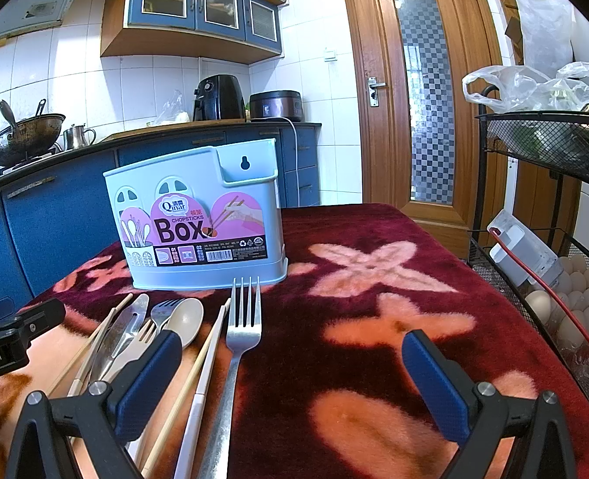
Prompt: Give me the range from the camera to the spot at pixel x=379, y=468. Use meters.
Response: Around 0.081 meters

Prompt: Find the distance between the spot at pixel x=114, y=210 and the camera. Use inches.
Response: Around 9.8 inches

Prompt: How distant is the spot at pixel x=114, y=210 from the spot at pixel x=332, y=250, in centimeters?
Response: Around 26.4 centimeters

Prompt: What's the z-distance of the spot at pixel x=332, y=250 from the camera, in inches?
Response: Around 13.0 inches

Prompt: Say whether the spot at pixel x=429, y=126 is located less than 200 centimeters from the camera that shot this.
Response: Yes

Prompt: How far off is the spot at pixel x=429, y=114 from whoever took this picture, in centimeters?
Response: Around 120.8 centimeters

